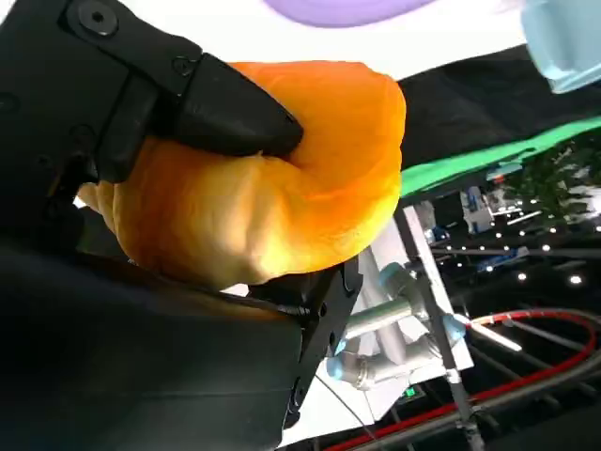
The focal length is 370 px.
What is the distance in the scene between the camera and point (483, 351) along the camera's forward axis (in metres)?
4.711

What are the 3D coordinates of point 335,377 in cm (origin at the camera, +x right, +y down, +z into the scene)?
(14.5, 62.2, 153.7)

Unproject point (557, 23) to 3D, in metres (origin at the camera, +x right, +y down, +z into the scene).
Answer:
(0.210, -0.169, 0.299)

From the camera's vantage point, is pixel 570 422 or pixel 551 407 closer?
pixel 570 422

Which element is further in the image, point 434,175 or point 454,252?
point 454,252

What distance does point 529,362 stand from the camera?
4.144m

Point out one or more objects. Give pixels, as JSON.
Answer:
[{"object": "bread", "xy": [272, 203]}]

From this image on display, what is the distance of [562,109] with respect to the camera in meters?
0.763

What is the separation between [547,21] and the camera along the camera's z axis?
11.88 inches

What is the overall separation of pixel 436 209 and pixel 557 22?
3.071 meters

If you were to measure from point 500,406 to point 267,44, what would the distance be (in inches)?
181.97

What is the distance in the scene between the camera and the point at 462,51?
0.418 metres

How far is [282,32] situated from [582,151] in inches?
175.41

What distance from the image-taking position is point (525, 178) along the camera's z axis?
3903 mm

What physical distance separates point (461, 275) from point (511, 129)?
5.040m

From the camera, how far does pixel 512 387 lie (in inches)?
152.89

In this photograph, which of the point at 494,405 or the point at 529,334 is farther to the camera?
the point at 529,334

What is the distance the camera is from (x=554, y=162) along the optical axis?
12.235 feet
